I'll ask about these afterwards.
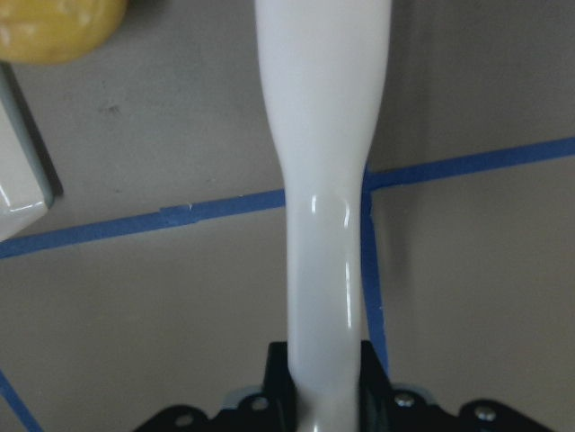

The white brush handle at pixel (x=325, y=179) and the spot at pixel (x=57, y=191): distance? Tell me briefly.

~15.5 cm

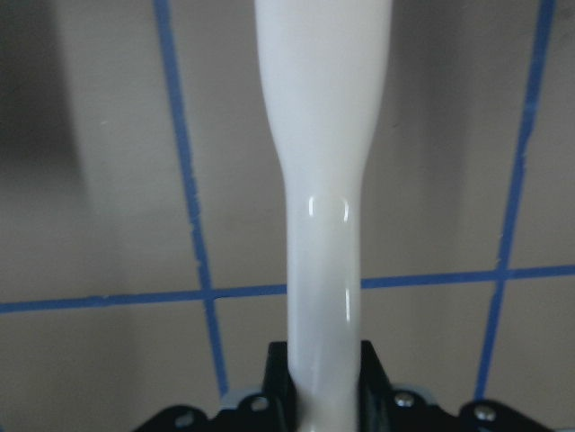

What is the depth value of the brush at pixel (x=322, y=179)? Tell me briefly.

Looks like 12.0 cm.

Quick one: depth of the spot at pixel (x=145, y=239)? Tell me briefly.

About 33.4 cm from the camera.

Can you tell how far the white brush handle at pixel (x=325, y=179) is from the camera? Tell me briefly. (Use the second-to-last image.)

11.9 cm from the camera.

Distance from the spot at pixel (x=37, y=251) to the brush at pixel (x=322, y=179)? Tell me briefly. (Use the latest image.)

~31.1 cm

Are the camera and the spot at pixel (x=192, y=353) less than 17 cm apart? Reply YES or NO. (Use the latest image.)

NO

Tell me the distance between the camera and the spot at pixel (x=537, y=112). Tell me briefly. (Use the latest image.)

29.1 cm from the camera.

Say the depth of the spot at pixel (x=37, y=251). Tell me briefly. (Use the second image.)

The spot at pixel (x=37, y=251) sits about 33.8 cm away.

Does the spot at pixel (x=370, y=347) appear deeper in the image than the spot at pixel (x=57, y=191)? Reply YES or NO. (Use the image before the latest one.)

NO

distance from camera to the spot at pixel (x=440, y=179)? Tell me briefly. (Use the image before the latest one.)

Its depth is about 21.2 cm.

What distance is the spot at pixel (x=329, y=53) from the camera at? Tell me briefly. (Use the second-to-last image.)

I'd estimate 11.4 cm.

